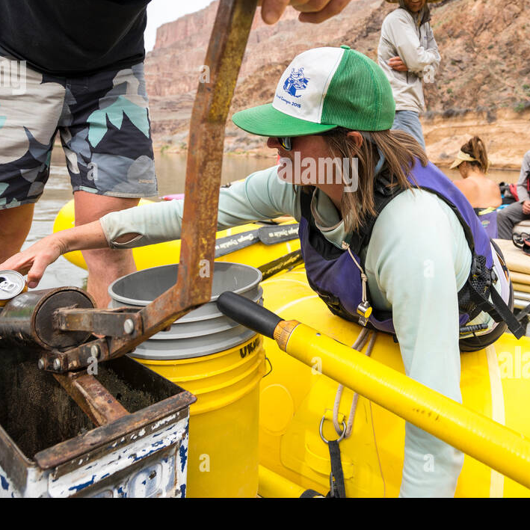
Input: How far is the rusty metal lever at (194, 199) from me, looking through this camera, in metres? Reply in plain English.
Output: The range from the camera to the rusty metal lever at (194, 199) is 0.675m.
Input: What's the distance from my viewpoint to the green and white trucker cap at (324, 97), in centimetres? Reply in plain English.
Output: In this image, the depth of the green and white trucker cap at (324, 97) is roughly 88.5cm.
